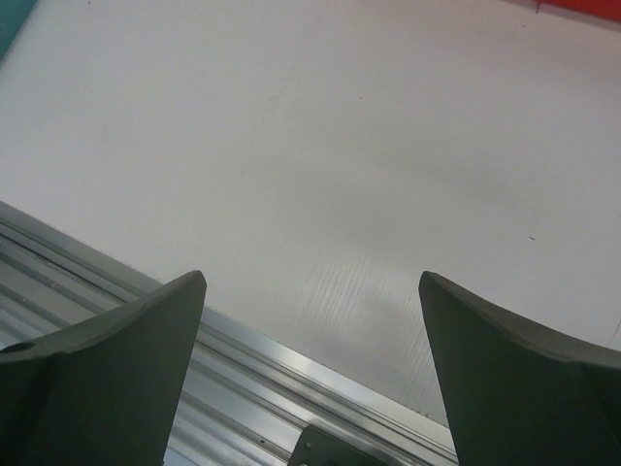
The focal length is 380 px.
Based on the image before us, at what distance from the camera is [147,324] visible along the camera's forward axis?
0.331ft

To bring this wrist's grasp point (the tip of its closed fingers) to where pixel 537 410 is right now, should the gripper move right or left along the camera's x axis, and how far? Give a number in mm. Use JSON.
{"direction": "right", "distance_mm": 44}

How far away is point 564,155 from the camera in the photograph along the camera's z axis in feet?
1.133

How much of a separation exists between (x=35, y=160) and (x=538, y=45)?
56.3 centimetres

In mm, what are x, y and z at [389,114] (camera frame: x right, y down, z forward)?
(79, -125, 381)

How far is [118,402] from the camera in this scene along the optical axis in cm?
8.6

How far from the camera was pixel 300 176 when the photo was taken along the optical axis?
38.2 cm

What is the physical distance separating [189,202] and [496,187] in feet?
0.993

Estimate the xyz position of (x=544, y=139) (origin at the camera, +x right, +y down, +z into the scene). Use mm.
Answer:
(218, -93, 351)

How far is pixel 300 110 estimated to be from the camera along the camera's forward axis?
1.306 ft

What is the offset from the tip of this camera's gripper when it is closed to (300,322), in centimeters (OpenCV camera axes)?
(-0.9, 6.1, 20.3)

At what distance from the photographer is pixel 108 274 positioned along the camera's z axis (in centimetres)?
39.4

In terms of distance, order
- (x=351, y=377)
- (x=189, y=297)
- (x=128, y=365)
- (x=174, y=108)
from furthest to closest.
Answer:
(x=174, y=108), (x=351, y=377), (x=189, y=297), (x=128, y=365)

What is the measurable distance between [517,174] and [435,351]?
0.281 m

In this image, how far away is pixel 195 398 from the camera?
353mm

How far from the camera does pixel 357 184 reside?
37.1cm

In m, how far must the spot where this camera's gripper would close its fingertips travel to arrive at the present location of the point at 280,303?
0.216

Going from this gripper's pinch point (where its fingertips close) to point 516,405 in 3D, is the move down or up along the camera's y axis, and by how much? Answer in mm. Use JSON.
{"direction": "down", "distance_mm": 18}

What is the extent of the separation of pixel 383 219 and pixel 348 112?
120mm

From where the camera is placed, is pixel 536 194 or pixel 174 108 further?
pixel 174 108

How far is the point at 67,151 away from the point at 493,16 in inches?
19.32

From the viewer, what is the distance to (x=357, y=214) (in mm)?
365

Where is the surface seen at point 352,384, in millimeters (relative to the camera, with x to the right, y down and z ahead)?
(36, 130, 334)

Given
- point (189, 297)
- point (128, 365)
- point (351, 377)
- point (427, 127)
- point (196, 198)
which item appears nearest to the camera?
point (128, 365)

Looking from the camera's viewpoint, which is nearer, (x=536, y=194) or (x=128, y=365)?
(x=128, y=365)
